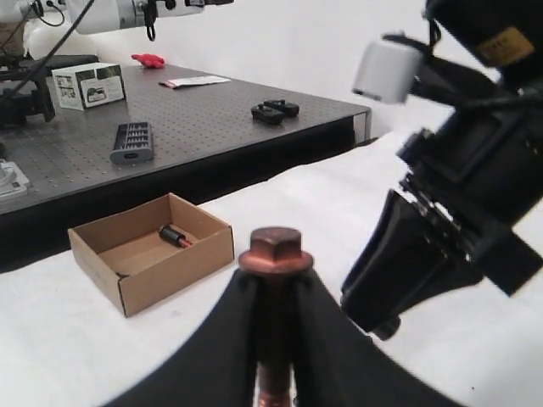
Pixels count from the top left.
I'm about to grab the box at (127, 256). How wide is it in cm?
17.0 centimeters.
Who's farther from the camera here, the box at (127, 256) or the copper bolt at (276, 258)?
The box.
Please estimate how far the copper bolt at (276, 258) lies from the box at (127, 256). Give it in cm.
47.6 centimeters.
